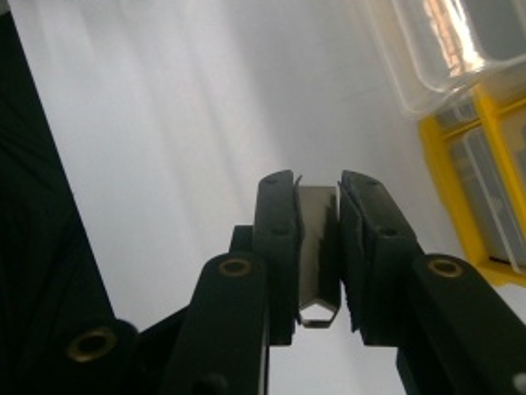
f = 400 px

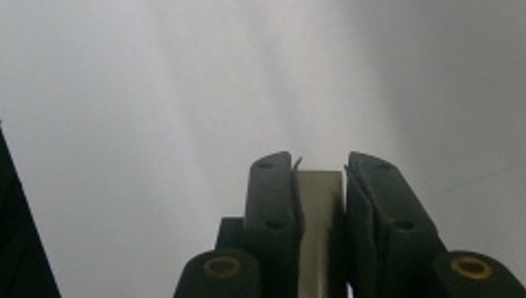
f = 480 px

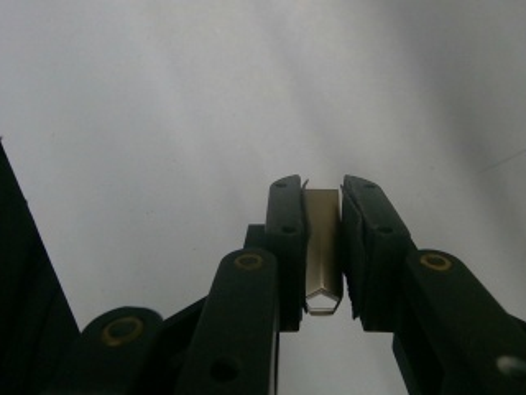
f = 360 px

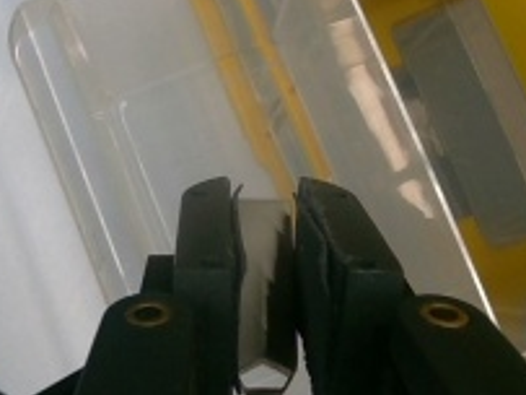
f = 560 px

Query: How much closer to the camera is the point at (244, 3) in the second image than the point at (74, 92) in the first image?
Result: 0.143 m
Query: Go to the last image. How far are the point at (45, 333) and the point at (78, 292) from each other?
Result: 0.038 m
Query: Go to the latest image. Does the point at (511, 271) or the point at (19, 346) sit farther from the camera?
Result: The point at (19, 346)
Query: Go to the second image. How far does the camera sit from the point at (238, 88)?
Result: 0.262 m
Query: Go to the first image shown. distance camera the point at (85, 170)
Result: 0.406 m
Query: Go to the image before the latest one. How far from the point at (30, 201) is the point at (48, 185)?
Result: 0.014 m
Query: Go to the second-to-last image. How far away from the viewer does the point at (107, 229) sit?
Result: 0.190 m
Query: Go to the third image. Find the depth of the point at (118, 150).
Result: 0.190 m
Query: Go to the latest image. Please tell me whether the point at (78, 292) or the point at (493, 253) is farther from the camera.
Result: The point at (78, 292)
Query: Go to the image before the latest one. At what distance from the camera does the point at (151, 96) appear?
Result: 0.187 m
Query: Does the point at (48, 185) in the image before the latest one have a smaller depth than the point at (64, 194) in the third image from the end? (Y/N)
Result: Y
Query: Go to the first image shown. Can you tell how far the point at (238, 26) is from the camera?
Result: 0.402 m
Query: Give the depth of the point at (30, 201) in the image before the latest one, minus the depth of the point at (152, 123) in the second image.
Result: -0.066 m
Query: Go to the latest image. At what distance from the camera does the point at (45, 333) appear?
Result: 0.390 m
